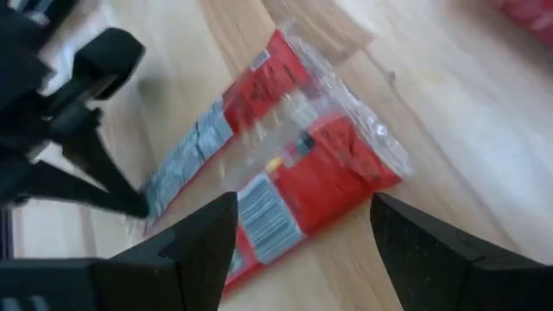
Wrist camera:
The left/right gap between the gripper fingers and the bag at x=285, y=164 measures 0.006 m left.
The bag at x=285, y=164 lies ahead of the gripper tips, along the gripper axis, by 0.042 m.
